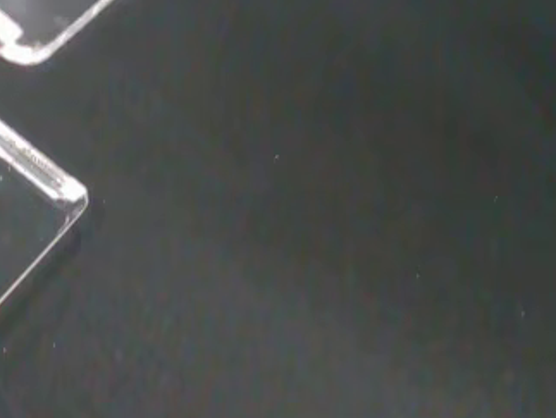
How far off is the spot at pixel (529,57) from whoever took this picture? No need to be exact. 18 inches
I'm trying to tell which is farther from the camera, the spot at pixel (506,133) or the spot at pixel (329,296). the spot at pixel (506,133)
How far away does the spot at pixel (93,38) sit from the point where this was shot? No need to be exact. 15 inches
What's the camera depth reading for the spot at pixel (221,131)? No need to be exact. 15 inches
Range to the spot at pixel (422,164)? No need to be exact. 16 inches
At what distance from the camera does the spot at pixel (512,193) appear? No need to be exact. 17 inches
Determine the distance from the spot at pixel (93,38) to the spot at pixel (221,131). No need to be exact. 2 inches
